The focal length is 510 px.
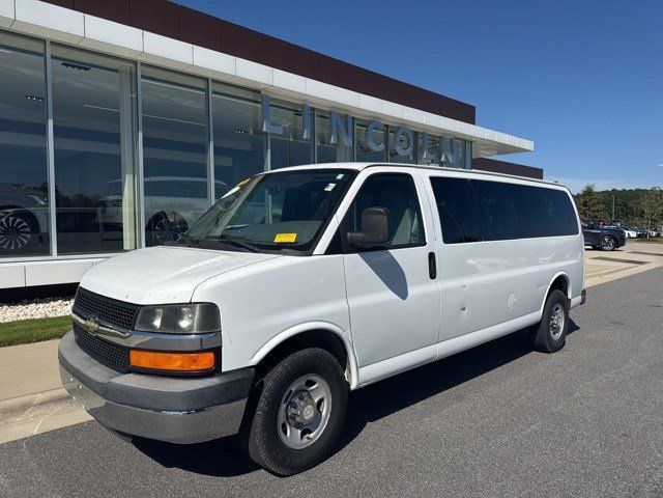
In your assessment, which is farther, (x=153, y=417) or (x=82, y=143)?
(x=82, y=143)

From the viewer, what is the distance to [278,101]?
13047 millimetres

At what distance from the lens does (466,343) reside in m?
4.67

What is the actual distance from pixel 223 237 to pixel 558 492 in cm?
283

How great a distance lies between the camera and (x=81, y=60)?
380 inches

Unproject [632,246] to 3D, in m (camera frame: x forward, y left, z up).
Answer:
(31.03, -18.47, 0.16)

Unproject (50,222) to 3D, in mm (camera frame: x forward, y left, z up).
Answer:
(9094, 5058, 475)

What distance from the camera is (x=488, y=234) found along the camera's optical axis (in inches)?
196

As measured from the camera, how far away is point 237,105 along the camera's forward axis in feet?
41.2

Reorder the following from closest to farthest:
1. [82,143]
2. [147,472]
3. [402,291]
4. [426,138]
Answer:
[147,472]
[402,291]
[82,143]
[426,138]

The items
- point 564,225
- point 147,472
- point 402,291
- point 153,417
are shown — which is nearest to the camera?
point 153,417

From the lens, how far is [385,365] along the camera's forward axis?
152 inches

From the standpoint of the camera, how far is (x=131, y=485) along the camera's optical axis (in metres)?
3.15

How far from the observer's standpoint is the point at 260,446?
10.0ft

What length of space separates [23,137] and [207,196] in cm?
381

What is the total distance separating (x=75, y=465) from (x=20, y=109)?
10293 mm

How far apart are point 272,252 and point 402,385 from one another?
7.81 ft

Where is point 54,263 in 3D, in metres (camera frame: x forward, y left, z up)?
(8.42, 4.61, -0.23)

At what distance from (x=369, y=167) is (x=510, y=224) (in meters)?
2.19

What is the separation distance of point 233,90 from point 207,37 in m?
1.54

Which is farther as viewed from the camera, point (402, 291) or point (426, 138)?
point (426, 138)

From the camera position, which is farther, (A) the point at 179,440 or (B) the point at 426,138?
(B) the point at 426,138

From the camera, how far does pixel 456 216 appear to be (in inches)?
181
